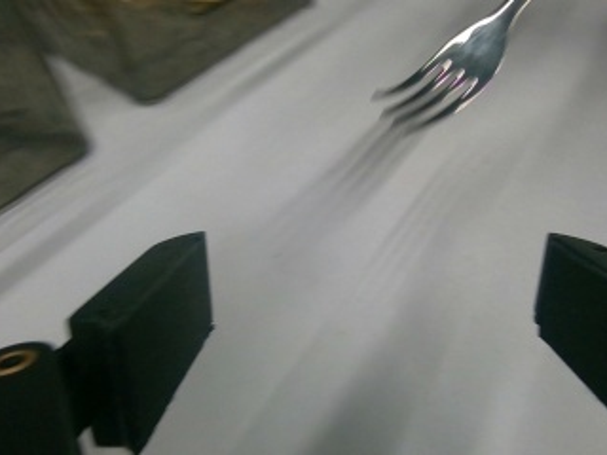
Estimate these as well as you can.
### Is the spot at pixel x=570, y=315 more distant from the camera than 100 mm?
Nope

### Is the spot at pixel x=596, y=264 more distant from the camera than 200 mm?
Nope

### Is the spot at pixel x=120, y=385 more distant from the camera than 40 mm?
Yep

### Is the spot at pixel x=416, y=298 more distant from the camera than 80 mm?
Yep

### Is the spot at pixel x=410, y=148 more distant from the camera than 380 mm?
Nope

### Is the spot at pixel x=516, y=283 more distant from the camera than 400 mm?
Nope

